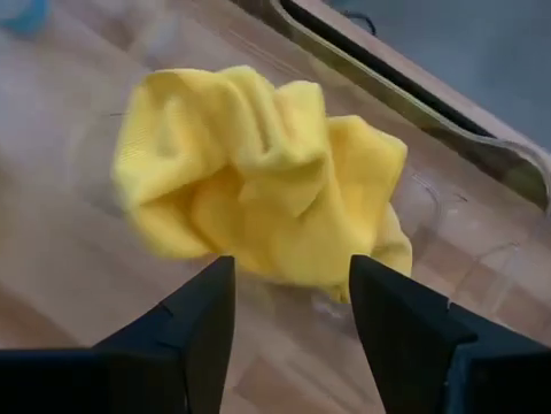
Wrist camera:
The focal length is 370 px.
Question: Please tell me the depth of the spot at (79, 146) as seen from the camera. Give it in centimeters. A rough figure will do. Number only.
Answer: 32

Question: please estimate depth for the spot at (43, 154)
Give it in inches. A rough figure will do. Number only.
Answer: 13

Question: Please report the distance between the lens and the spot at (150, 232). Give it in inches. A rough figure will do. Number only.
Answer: 8

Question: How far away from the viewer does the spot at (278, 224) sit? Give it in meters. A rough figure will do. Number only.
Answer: 0.24

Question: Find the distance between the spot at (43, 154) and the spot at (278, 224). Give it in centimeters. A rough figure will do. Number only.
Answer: 23

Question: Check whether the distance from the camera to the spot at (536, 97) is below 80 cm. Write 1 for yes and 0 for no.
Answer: 0

